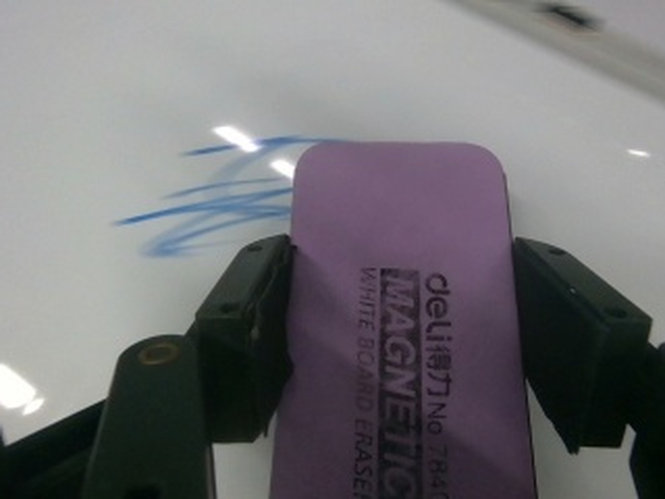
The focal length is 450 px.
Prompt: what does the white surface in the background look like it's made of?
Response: It looks like a smooth, glossy coated panel, like a typical dry-erase board.

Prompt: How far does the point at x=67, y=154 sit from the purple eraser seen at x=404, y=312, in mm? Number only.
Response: 122

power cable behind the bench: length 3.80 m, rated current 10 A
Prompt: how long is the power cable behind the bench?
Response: The power cable is 3.80 m long.

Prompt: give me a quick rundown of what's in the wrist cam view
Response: Dark gripper jaws are on either side of a purple deli magnetic whiteboard eraser. It's over a glossy white surface with blue marker strokes on it, and there are a few bright light reflections. A pale strip with a dark spot runs across the top right corner.

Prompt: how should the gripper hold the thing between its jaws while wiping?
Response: Keep a firm, even squeeze on its two long sides and press it flat with light pressure.

